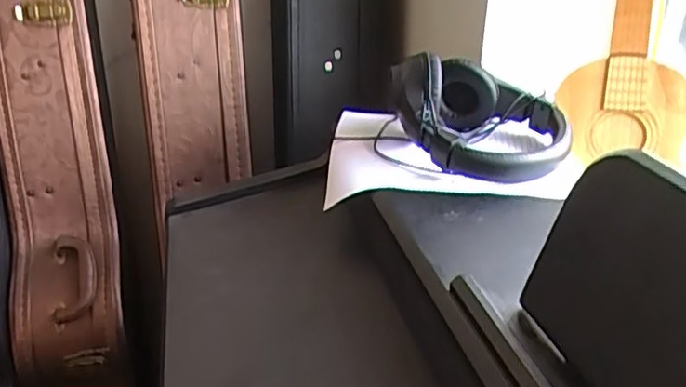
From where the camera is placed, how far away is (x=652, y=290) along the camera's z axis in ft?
1.450

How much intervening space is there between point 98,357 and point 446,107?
639 mm

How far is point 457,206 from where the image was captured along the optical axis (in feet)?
1.899

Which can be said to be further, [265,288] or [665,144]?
[665,144]

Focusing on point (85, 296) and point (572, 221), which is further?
point (85, 296)

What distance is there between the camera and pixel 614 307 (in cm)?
44.7

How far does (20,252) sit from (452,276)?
30.95 inches

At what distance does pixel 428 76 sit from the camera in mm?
666

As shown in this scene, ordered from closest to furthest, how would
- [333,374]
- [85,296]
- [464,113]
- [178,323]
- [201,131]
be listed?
[333,374] < [178,323] < [464,113] < [85,296] < [201,131]

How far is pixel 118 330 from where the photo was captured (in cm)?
96.8

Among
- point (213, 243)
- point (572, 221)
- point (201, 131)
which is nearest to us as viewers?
point (572, 221)

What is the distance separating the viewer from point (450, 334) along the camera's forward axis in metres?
0.448

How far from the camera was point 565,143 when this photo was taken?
64.0 cm

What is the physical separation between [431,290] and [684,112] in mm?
413

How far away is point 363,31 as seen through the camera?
3.712ft

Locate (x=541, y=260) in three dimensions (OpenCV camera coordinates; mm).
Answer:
(132, 45, 425)

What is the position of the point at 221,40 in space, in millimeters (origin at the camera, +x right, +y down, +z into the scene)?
(-212, -267, 1114)

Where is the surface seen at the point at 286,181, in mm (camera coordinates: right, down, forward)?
(-67, -14, 757)

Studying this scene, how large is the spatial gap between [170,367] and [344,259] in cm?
18.2

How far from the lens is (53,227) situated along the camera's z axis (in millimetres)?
1005

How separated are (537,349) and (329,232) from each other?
0.275 metres

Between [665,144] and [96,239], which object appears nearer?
[665,144]

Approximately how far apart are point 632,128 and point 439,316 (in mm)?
390
